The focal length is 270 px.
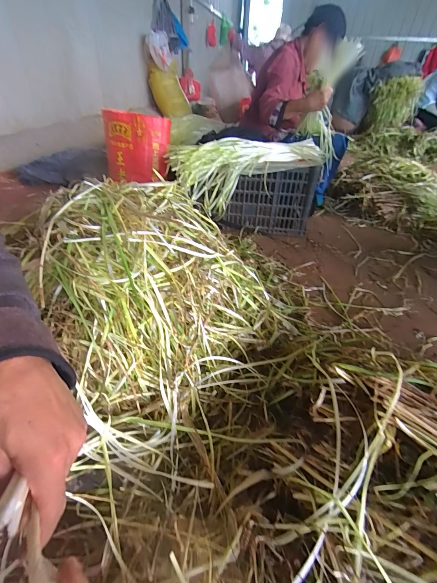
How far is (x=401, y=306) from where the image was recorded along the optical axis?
0.871 metres

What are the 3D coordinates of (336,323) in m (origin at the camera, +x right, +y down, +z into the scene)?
(0.338, 0.093, 0.783)

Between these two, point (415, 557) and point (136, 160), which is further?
point (136, 160)

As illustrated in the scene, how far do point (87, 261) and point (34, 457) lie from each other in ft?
1.094

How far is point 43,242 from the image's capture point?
1.563ft

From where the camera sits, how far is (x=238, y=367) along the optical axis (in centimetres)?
55.3

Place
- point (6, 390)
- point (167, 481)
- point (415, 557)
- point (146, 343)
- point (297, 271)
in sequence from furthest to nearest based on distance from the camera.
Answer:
1. point (297, 271)
2. point (146, 343)
3. point (167, 481)
4. point (415, 557)
5. point (6, 390)

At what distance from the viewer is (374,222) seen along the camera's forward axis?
1388mm

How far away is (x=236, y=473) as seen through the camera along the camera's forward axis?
0.429 m

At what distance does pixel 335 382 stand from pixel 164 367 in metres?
0.307

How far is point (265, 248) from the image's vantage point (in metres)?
1.122

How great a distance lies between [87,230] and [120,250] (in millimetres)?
65

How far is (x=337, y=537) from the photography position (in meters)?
0.334

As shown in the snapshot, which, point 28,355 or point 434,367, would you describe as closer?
point 28,355

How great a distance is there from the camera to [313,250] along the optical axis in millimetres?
1140

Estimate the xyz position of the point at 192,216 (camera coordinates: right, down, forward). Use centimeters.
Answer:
(-6.0, -17.6, 64.0)

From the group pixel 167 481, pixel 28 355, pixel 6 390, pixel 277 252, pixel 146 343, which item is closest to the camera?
pixel 6 390

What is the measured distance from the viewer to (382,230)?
1335 mm

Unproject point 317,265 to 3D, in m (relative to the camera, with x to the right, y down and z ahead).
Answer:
(0.375, -0.099, 1.038)

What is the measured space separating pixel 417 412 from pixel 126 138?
1.290 m

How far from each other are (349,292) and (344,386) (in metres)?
0.540

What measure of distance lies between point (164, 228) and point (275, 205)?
0.735 meters

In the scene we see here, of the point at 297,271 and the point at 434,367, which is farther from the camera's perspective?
the point at 297,271
